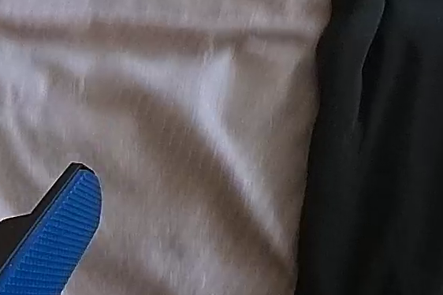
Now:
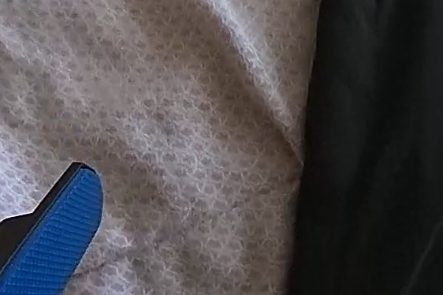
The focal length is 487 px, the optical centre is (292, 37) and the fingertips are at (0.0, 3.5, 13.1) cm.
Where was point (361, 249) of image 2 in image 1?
out of view
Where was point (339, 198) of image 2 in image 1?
out of view
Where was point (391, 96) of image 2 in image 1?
[374, 220]
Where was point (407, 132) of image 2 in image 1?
[388, 250]
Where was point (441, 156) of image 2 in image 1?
[422, 269]
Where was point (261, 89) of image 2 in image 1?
[258, 222]
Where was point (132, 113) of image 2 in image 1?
[149, 238]
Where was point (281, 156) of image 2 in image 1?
[277, 276]
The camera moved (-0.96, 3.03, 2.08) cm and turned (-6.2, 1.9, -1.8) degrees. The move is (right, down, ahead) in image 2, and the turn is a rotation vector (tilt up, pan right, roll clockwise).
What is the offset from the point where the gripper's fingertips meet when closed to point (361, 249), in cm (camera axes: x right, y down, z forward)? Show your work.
Same point in image 1: out of view, so can't triangulate
Estimated depth ~ 13.3 cm
Right of the camera ~ 2.0 cm
Down from the camera ~ 6.3 cm
Offset = (right, down, depth) - fingertips = (2.0, 6.3, 13.3) - (0.0, 3.5, 13.1) = (2.0, 2.8, 0.2) cm
Between the fingers? no
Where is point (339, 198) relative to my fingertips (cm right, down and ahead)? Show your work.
Same point in image 1: out of view, so can't triangulate
Estimated depth ~ 13.8 cm
Right of the camera ~ 1.4 cm
Down from the camera ~ 4.8 cm
Offset = (right, down, depth) - fingertips = (1.4, 4.8, 13.8) - (0.0, 3.5, 13.1) = (1.4, 1.3, 0.7) cm
Between the fingers? maybe
